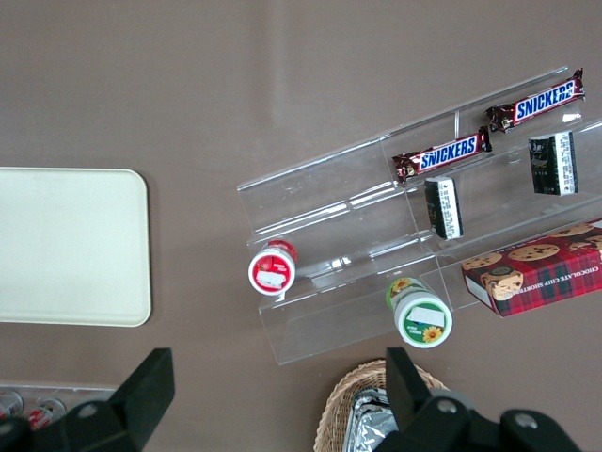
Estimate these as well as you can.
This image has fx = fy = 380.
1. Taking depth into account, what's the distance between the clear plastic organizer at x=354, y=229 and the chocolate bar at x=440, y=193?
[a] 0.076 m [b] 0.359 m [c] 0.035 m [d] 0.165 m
[d]
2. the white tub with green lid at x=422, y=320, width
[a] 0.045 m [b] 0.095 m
[a]
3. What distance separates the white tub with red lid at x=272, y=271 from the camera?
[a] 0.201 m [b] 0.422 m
[b]
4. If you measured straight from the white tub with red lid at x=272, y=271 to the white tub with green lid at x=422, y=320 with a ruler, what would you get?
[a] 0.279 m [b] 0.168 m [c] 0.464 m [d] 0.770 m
[b]
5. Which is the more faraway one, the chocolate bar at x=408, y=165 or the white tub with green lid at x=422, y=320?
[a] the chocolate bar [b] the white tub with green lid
[a]
